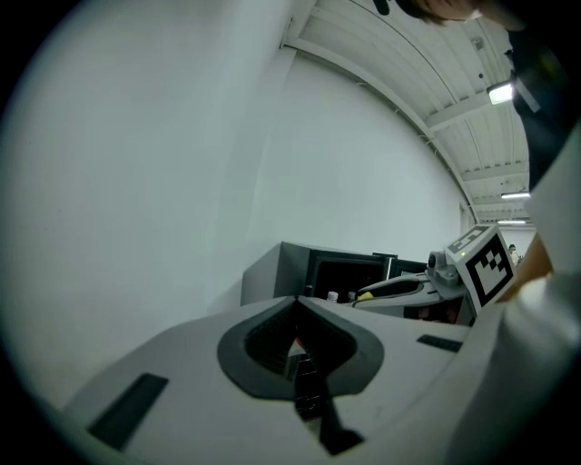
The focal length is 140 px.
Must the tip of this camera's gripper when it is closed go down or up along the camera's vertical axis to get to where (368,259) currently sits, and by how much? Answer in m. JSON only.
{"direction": "down", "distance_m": 0.051}

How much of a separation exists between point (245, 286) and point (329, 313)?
0.68 m

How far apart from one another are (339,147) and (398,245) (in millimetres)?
951

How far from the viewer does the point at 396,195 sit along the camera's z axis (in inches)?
39.98

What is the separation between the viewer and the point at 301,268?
418 millimetres

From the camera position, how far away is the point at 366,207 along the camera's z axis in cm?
89.5

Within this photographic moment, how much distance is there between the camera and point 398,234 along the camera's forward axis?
1.02m

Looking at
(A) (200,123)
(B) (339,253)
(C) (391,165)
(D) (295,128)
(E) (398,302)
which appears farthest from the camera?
(C) (391,165)

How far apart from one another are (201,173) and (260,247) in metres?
0.45

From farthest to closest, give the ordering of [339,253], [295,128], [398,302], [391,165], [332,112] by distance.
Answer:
[391,165]
[332,112]
[295,128]
[339,253]
[398,302]

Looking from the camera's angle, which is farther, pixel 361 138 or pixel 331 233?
pixel 361 138

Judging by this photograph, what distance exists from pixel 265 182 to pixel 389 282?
26.26 inches

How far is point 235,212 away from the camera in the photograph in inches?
23.23

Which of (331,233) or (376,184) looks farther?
(376,184)

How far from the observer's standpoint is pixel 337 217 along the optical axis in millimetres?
818

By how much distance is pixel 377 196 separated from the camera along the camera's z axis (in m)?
0.93

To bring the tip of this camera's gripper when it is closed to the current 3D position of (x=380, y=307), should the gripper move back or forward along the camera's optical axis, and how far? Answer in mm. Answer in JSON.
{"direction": "forward", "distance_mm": 29}

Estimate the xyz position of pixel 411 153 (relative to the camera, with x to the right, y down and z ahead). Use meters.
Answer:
(1.362, -0.888, 1.165)

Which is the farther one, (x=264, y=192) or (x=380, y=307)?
(x=264, y=192)

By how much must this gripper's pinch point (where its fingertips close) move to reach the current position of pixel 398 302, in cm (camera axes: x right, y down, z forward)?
(11.4, 3.0, 1.5)

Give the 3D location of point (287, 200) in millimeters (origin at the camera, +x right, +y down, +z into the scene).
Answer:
(-33, -163, 717)

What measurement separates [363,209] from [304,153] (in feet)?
1.76

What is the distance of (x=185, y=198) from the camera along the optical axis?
19.45 inches

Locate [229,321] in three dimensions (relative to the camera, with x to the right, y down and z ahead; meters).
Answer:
(-0.034, 0.048, 0.061)

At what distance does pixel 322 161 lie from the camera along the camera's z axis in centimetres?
78.6

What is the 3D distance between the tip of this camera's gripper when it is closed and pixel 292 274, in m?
0.39

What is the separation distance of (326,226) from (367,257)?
14.32 inches
